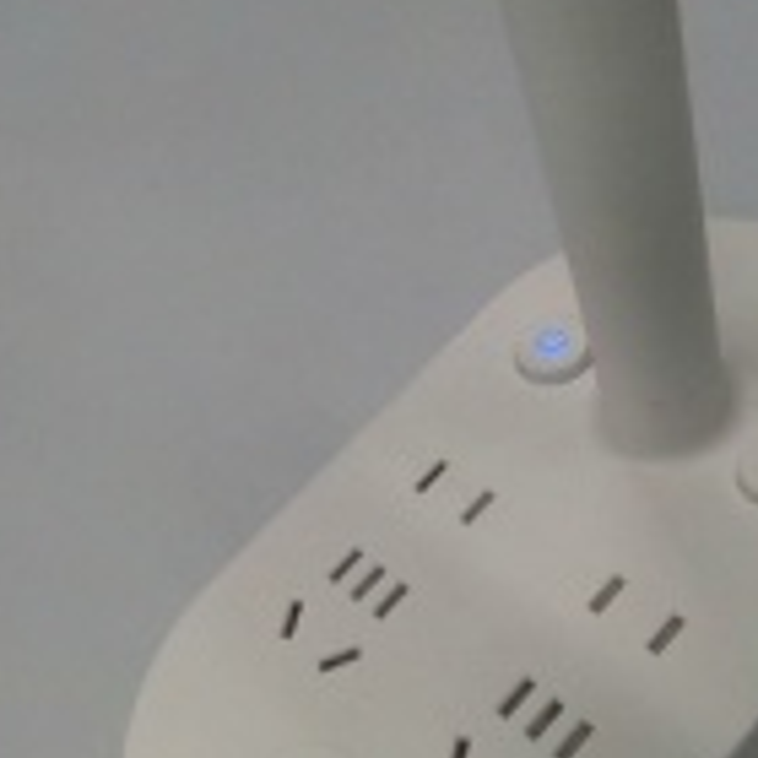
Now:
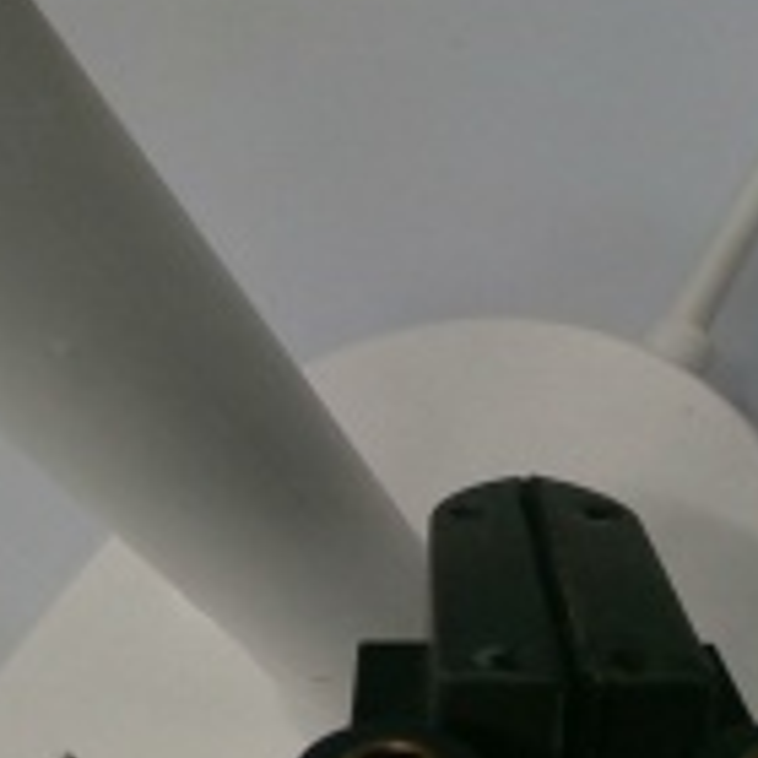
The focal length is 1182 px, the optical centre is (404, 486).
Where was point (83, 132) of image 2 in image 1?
[680, 62]
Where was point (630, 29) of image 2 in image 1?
out of view
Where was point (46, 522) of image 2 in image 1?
[350, 340]
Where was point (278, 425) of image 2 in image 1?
[696, 235]
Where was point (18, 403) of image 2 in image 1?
[599, 196]
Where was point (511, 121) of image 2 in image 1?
[716, 91]
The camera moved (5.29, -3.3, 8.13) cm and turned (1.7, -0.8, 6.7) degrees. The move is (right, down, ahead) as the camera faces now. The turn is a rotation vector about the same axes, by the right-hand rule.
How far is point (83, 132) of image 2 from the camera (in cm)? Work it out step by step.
In image 1: (680, 62)
Lens distortion: small
Without the rotation = (680, 62) rotated by (-1.7, 0.8, -6.7) degrees = (645, 70)
Disparity in x = 645 - 83 = 562 px
Pixels from centre = 645 - 404 = 241 px
Depth = (focal length · move right - pixels from centre · move ahead) / disparity = (1182 · 5.29 - 241 · 8.13) / 562 = (6252.78 - 1959.33) / 562 = 4293.45 / 562 = 7.6 cm
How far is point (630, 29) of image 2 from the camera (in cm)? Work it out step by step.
In image 1: out of view, so can't triangulate
Depth ≈ 22.8 cm
